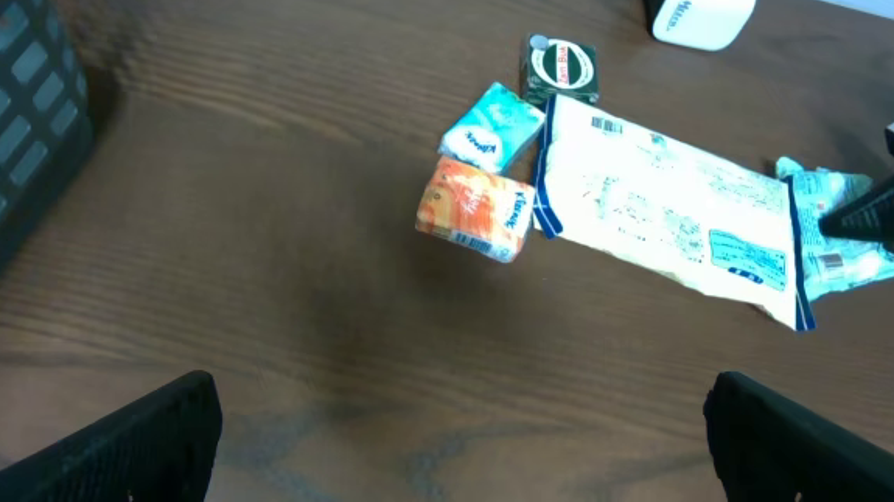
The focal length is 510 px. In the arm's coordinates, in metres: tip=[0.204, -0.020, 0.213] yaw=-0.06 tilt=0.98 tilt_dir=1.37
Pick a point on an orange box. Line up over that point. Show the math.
Orange box: pixel (474, 209)
Going straight down, the gripper lands at: (377, 467)
Error right in the picture ≈ 0.051 m
Error up in the picture ≈ 0.158 m
Picture right, in the arm's axes = (cos(yaw), sin(yaw)) = (cos(-0.06), sin(-0.06)) = (0.998, -0.060)
Picture up, in the arm's axes = (-sin(yaw), cos(yaw)) = (0.060, 0.998)
Move = error right × picture right + error up × picture up = 0.051 × (0.998, -0.060) + 0.158 × (0.060, 0.998) = (0.060, 0.155) m
New position = tip + move = (0.204, -0.020) + (0.060, 0.155) = (0.264, 0.135) m
Distance to move = √(0.060² + 0.155²) = 0.166 m
Already lined up (within 0.02 m)? 0.166 ≥ 0.02, so no
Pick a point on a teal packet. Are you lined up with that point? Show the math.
Teal packet: pixel (488, 137)
Going straight down, the gripper lands at: (377, 467)
Error right in the picture ≈ 0.061 m
Error up in the picture ≈ 0.217 m
Picture right, in the arm's axes = (cos(yaw), sin(yaw)) = (cos(-0.06), sin(-0.06)) = (0.998, -0.060)
Picture up, in the arm's axes = (-sin(yaw), cos(yaw)) = (0.060, 0.998)
Move = error right × picture right + error up × picture up = 0.061 × (0.998, -0.060) + 0.217 × (0.060, 0.998) = (0.074, 0.213) m
New position = tip + move = (0.204, -0.020) + (0.074, 0.213) = (0.278, 0.193) m
Distance to move = √(0.074² + 0.213²) = 0.225 m
Lined up (within 0.02 m)? 0.225 ≥ 0.02, so no
